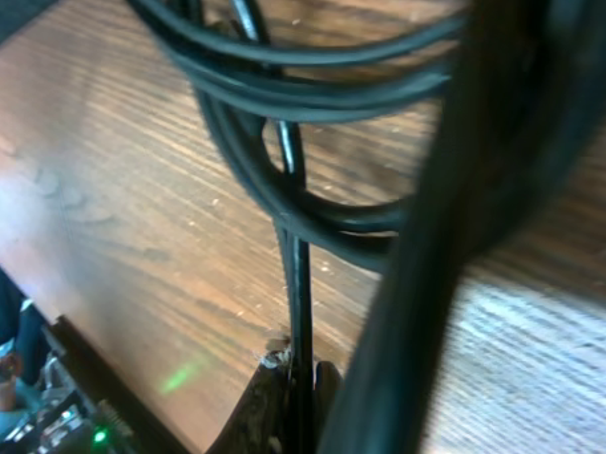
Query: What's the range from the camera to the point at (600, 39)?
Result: Looks like 2.5 inches.
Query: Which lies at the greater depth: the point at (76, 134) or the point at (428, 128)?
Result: The point at (76, 134) is further.
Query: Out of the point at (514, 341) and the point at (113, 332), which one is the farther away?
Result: The point at (113, 332) is deeper.
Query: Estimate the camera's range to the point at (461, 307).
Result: The depth is 4.0 inches.
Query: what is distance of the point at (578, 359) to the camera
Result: It's about 3.5 inches away.
